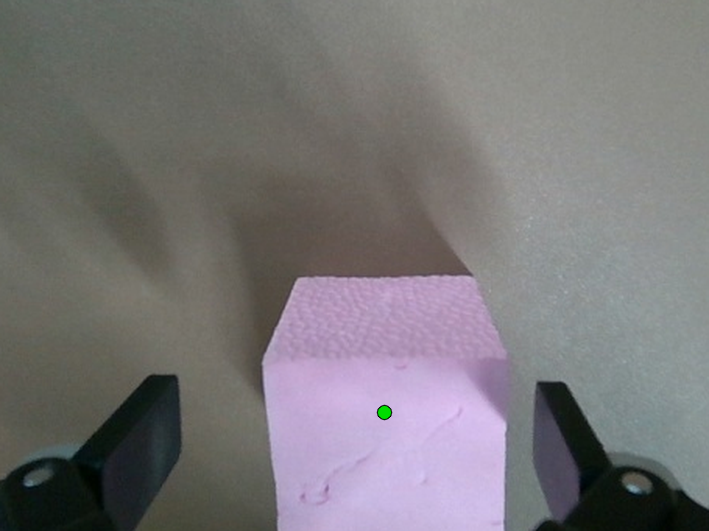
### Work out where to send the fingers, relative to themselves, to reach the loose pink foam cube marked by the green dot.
Travel 0.3 inches to the right, 0.3 inches up and 0.6 inches back.

